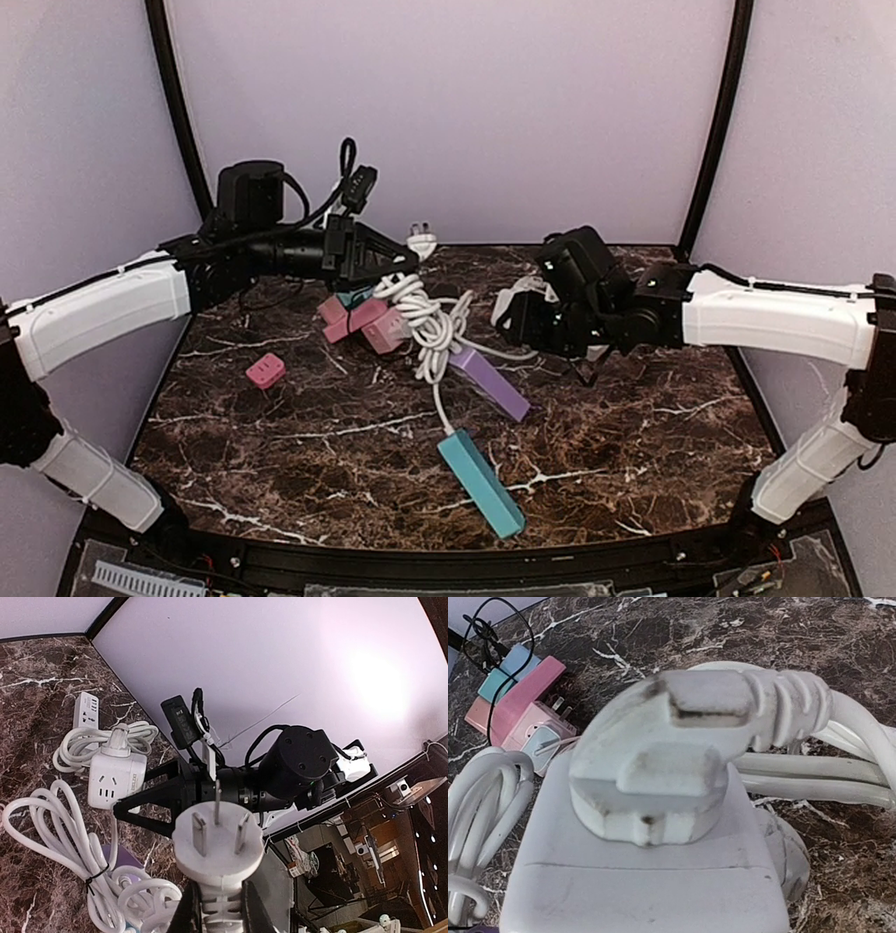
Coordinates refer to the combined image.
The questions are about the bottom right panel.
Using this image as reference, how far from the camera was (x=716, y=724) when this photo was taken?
0.165ft

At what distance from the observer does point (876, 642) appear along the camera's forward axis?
250 mm

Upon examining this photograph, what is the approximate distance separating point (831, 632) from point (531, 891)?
340 millimetres

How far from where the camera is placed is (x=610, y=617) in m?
0.39

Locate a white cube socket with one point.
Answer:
[642,889]

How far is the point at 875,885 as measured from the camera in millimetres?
198

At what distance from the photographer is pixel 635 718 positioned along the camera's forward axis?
0.05 metres

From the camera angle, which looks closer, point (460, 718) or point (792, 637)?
point (792, 637)

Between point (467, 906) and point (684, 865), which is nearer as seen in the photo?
point (684, 865)

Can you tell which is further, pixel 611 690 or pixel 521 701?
pixel 611 690

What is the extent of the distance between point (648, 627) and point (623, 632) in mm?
36

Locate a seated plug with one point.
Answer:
(667, 754)

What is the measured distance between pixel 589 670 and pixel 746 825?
1.182 ft

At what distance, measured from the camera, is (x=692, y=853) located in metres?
0.06

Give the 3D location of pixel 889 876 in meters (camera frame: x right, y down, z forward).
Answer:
(0.185, 0.089, 0.195)

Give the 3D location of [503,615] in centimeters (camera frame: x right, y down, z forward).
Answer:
(-36.1, -33.6, 53.6)

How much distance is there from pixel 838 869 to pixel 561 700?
323mm

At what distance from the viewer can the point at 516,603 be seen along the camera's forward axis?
508 millimetres

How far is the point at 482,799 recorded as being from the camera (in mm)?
112
